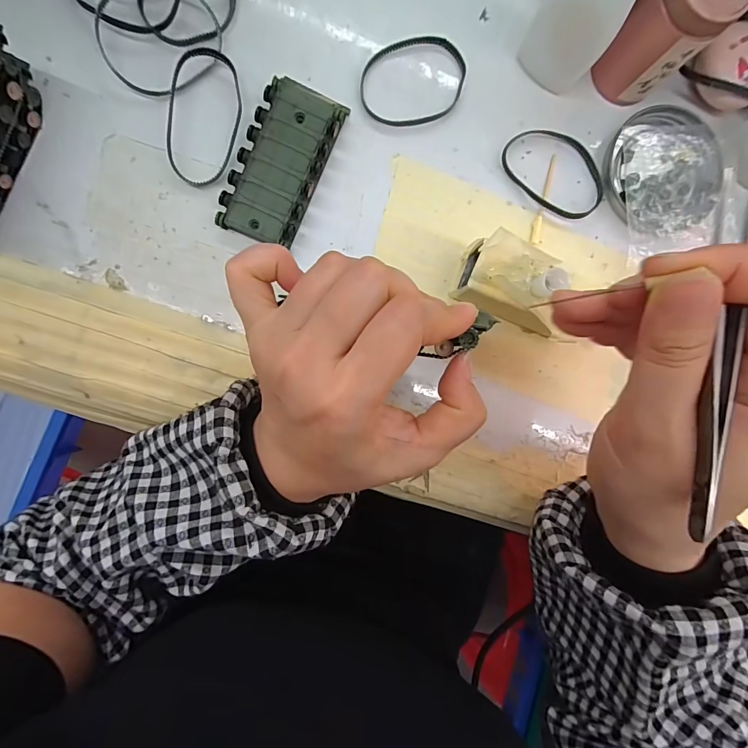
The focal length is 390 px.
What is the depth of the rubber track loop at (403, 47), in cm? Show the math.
Opposite edges: (360, 79), (465, 79)
Actual size: about 6.4 cm
Apparent size = 465 - 360 = 105 px
Distance from the camera = focal length * actual size / apparent size = 390 * 6.4 / 105 = 23.8 cm
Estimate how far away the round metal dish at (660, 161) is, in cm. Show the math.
Opposite edges: (662, 104), (663, 235)
Actual size: about 8.5 cm
Apparent size = sqrt((663 - 662)^2 + (235 - 104)^2) = 131 px
Distance from the camera = focal length * actual size / apparent size = 390 * 8.5 / 131 = 25.3 cm
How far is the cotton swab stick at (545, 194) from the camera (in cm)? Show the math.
Opposite edges: (552, 155), (534, 245)
Actual size: about 5.9 cm
Apparent size = sqrt((552 - 534)^2 + (245 - 155)^2) = 92 px
Distance from the camera = focal length * actual size / apparent size = 390 * 5.9 / 92 = 25.0 cm
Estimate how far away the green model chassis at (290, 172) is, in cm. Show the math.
Opposite edges: (312, 90), (247, 237)
Actual size: about 9.3 cm
Apparent size = sqrt((312 - 247)^2 + (237 - 90)^2) = 161 px
Distance from the camera = focal length * actual size / apparent size = 390 * 9.3 / 161 = 22.5 cm
